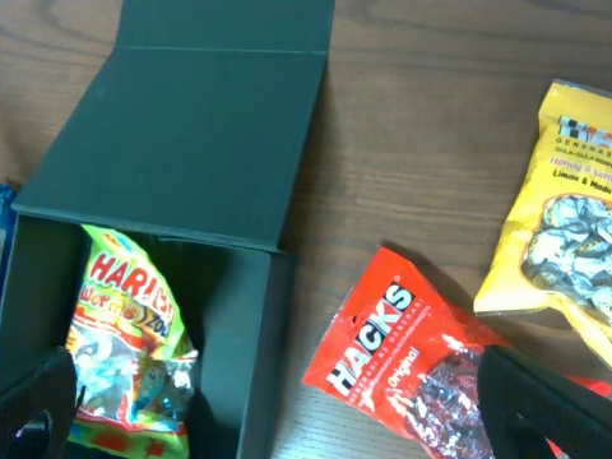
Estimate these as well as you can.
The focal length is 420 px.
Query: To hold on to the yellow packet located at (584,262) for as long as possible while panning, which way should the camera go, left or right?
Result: right
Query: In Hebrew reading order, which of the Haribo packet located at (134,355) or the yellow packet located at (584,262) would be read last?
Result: the Haribo packet
